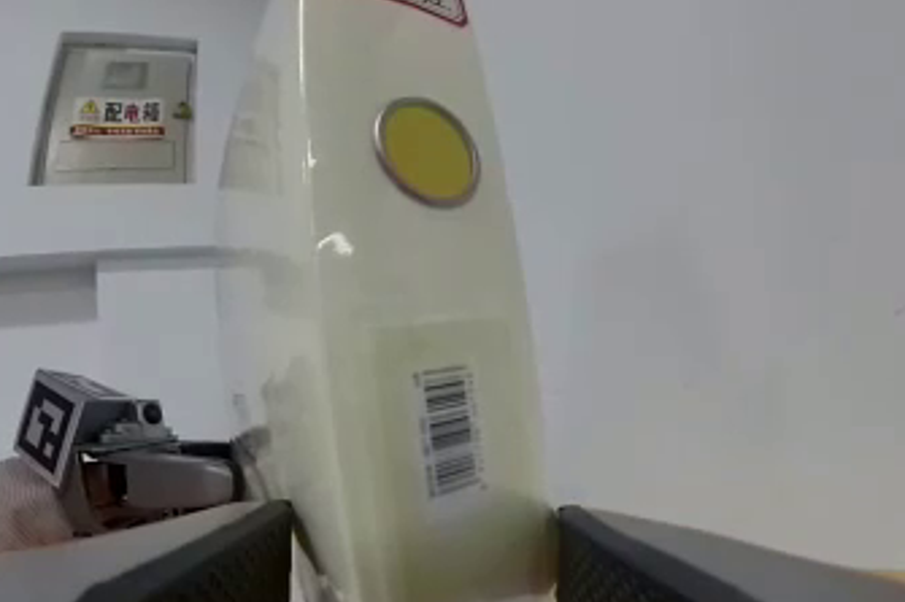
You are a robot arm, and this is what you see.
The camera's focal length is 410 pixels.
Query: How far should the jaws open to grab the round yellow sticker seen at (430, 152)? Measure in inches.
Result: About 1.1 in, judging by the image.
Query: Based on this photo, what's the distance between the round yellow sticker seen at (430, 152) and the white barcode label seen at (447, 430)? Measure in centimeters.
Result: About 6.0 cm apart.
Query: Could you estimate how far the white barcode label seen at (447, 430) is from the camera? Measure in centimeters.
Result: Maybe 8.1 cm.
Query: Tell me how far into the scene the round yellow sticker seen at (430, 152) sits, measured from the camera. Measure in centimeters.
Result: The round yellow sticker seen at (430, 152) sits about 8.8 cm away.
